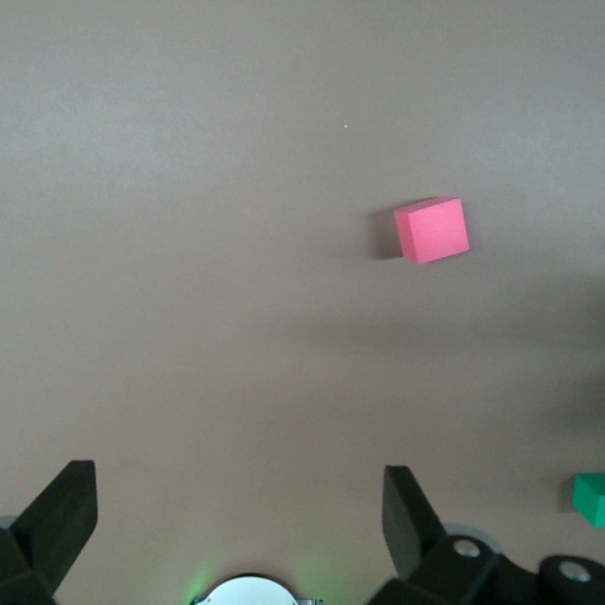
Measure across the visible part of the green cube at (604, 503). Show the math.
Real size ~ 7.1 cm
Edge pixels: (604, 473), (604, 527)
Size in pixels = 527 - 473 = 54 px
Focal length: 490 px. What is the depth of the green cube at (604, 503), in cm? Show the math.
Depth = focal length * real size / size in pixels = 490 * 7.1 / 54 = 64.4 cm
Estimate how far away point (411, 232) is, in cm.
54.4
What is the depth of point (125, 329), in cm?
62.5
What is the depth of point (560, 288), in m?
0.62
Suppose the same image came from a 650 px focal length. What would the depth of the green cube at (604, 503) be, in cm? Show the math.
Depth = focal length * real size / size in pixels = 650 * 7.1 / 54 = 85.5 cm
